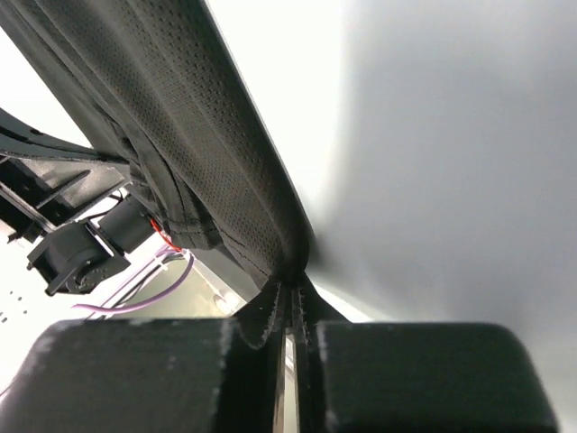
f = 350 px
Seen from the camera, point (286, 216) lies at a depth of 0.140 m.
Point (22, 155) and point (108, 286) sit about 0.632 m from each other.
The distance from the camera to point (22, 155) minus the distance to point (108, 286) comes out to -0.556 m.
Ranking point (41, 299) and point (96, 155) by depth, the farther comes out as point (41, 299).
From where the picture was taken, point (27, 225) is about 0.275 m away.
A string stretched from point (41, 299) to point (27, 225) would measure 0.251 m.
